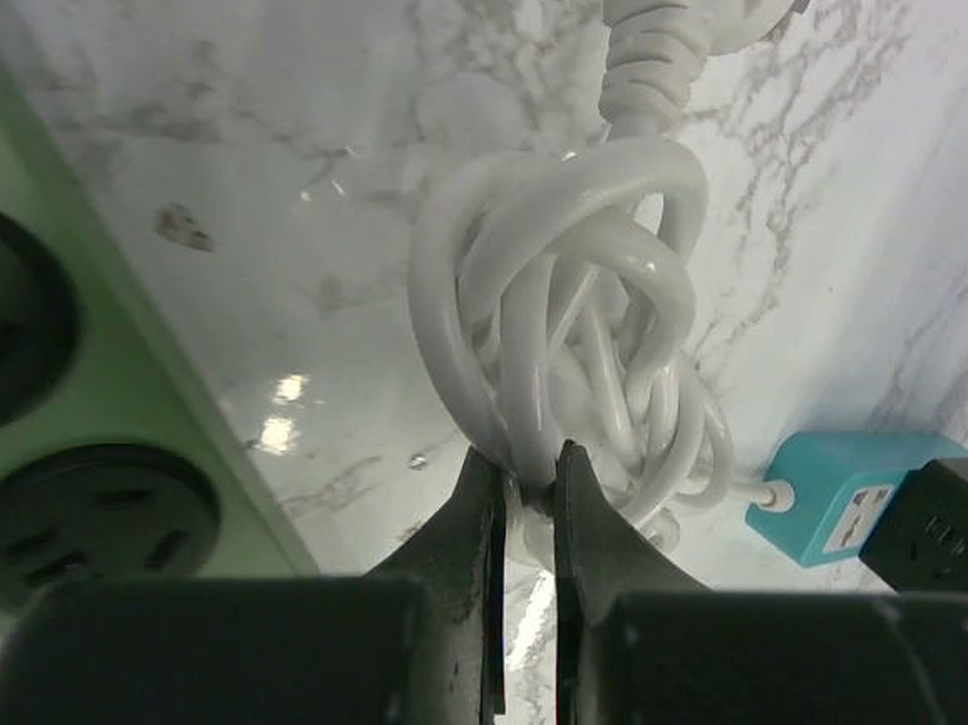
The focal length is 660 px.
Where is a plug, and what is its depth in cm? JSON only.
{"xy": [843, 476], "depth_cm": 25.9}
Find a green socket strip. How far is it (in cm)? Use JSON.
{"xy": [124, 392], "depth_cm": 10.4}
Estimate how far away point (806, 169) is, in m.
0.207
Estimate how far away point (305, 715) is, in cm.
4.0
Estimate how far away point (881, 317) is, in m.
0.275
